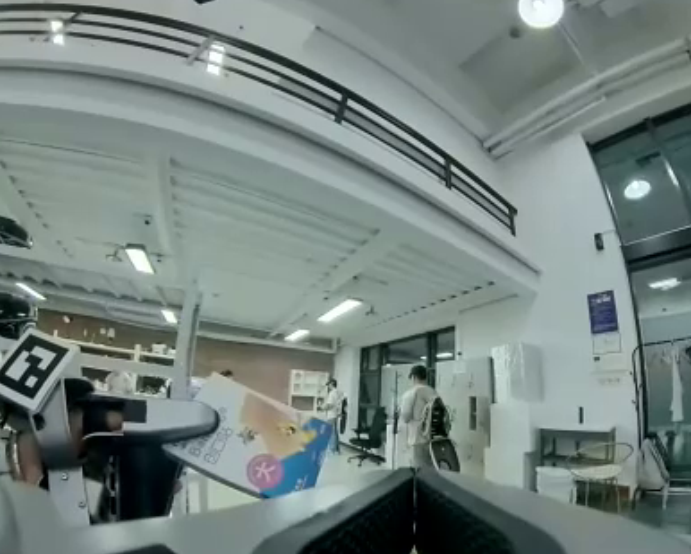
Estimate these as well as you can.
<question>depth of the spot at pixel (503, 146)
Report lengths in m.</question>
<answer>Approximately 3.43 meters</answer>
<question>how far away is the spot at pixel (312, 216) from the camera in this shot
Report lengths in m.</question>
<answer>Approximately 2.43 meters</answer>
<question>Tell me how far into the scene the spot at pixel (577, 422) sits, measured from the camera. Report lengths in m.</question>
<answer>Approximately 1.71 meters</answer>
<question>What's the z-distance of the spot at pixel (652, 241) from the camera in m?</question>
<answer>Approximately 1.69 meters</answer>
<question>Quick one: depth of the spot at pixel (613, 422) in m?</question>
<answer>Approximately 1.41 meters</answer>
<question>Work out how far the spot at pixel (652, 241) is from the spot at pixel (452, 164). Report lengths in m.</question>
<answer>Approximately 2.31 meters</answer>
